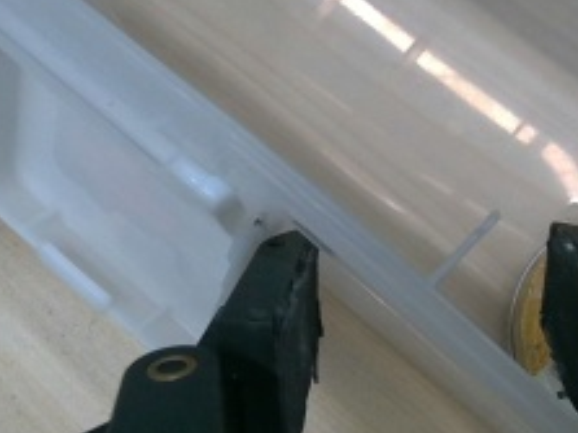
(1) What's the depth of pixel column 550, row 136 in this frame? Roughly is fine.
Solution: About 18 centimeters
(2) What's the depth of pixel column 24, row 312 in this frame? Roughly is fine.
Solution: About 19 centimeters
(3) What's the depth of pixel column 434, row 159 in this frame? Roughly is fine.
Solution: About 18 centimeters
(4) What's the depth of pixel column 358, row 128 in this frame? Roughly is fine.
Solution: About 19 centimeters
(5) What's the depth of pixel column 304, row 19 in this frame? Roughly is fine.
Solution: About 20 centimeters
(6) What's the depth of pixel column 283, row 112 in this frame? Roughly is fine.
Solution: About 19 centimeters
